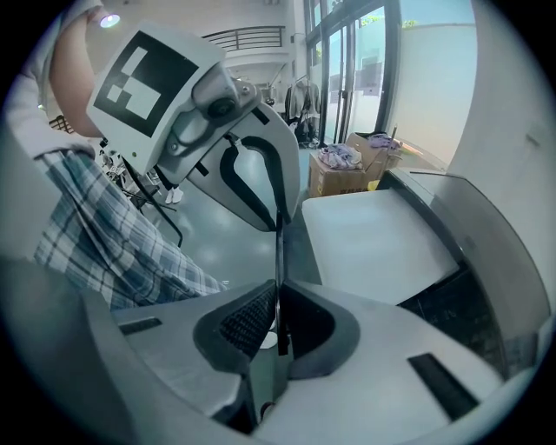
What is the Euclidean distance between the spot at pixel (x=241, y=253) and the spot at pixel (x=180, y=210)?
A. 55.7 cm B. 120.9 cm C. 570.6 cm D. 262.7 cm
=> B
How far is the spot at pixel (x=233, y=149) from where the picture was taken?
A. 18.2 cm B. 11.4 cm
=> B
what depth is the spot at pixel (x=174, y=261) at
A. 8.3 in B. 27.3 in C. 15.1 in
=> A
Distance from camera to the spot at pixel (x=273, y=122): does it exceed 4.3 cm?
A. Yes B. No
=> A
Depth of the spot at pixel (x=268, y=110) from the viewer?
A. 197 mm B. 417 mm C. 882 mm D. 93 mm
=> D
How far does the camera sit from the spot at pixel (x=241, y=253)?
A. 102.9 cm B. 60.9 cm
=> A
